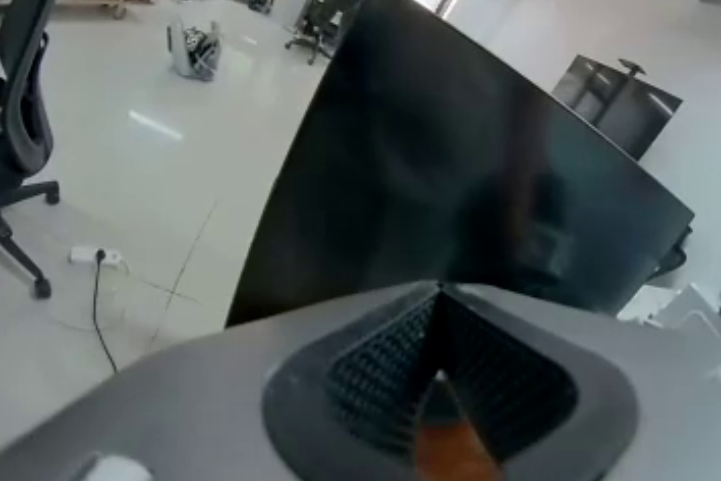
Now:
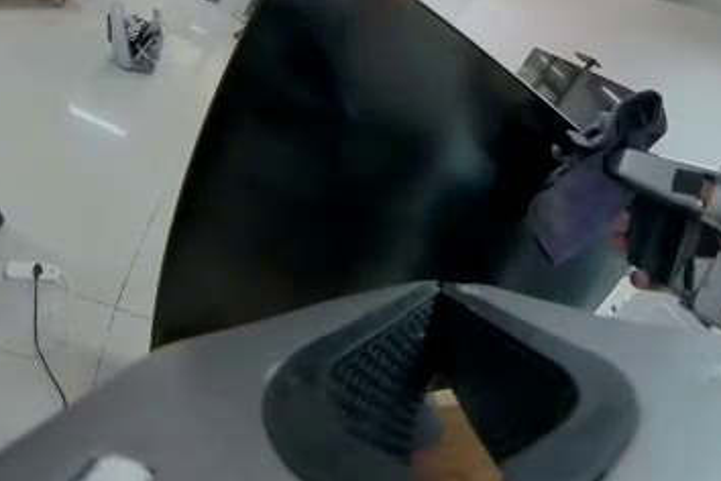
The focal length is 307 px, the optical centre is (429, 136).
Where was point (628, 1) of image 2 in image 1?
[672, 5]
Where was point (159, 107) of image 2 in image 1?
[216, 112]
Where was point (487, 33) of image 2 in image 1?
[529, 44]
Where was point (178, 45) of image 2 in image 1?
[232, 55]
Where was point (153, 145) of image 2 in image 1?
[211, 147]
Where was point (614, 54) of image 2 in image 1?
[657, 59]
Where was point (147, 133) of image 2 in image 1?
[205, 136]
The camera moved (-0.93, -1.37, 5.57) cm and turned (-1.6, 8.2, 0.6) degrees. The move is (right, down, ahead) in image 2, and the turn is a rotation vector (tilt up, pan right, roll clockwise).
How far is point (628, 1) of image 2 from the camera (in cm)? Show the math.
In image 1: (672, 5)
Lens distortion: too large to triangulate
Depth ≈ 258.5 cm
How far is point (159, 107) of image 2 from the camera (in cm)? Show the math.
In image 1: (216, 112)
Lens distortion: too large to triangulate
Depth ≈ 154.3 cm
